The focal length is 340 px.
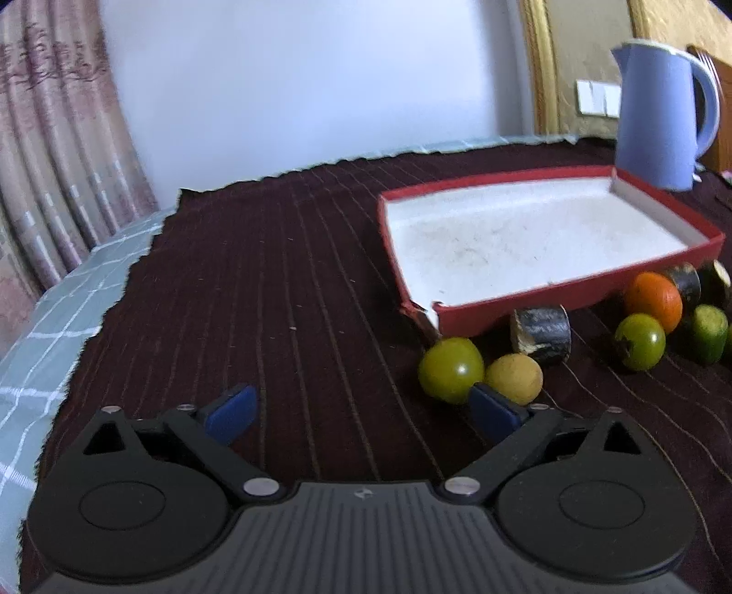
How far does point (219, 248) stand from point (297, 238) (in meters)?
0.106

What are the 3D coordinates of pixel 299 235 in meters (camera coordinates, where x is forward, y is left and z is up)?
(0.373, 0.071, 0.077)

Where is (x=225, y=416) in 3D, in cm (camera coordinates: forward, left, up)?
(10.7, 4.8, -3.9)

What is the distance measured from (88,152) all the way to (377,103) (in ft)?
2.930

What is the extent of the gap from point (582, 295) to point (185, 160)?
3.664 ft

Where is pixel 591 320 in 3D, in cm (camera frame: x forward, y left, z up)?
(19.2, -15.2, -1.0)

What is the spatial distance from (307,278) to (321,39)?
0.792 meters

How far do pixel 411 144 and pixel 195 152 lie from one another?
26.03 inches

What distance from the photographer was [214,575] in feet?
0.116

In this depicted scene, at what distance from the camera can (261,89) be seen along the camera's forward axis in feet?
2.596

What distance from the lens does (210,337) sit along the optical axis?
252mm

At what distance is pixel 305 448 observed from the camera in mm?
160

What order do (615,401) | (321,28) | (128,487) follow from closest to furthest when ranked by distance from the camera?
(128,487) < (615,401) < (321,28)

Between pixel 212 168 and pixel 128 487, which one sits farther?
pixel 212 168

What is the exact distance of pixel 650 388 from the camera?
139 millimetres

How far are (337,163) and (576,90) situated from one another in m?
0.654

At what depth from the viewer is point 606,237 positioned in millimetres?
261

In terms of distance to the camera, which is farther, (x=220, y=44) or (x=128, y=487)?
(x=220, y=44)

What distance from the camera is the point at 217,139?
882 millimetres

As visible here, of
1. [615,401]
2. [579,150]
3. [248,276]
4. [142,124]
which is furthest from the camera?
[142,124]

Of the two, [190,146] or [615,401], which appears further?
[190,146]

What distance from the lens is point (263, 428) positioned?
17.3cm

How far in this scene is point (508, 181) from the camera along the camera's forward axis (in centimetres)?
33.3
